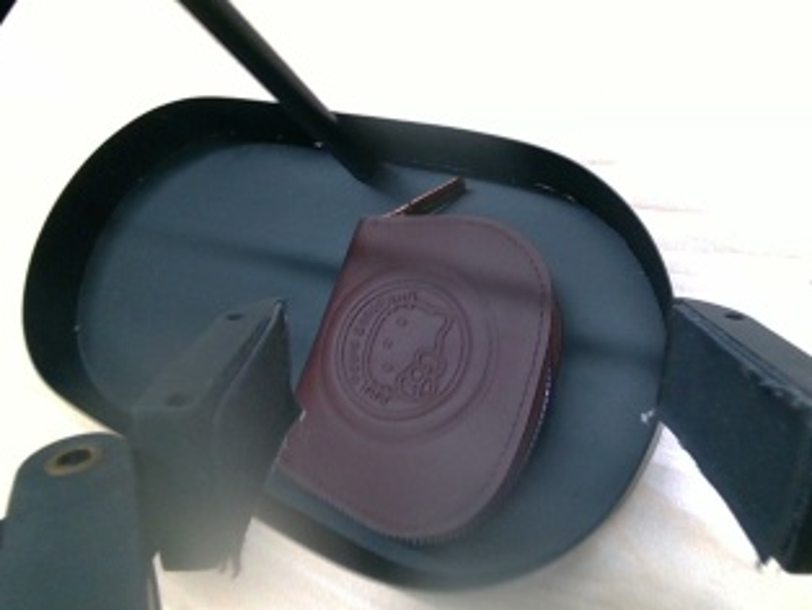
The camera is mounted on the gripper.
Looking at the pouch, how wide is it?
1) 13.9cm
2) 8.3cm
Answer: 2)
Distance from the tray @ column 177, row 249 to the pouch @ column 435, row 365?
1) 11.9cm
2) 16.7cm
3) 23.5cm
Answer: 2)
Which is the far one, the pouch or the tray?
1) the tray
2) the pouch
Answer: 1)
